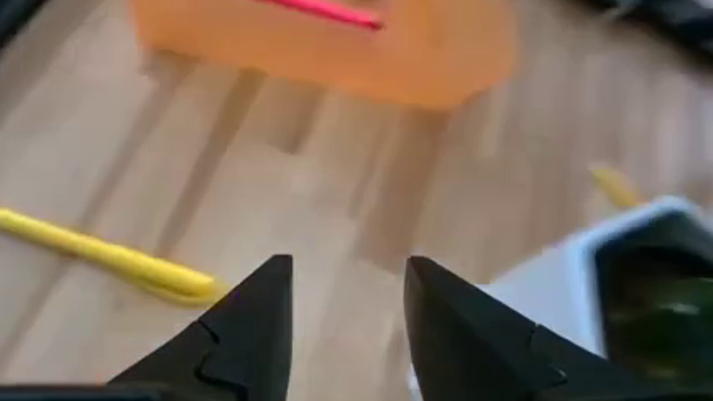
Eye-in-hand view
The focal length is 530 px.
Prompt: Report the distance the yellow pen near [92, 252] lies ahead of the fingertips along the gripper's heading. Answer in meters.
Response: Roughly 0.149 m

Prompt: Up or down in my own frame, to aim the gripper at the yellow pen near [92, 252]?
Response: Down

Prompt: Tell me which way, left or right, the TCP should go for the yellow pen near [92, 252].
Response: Left

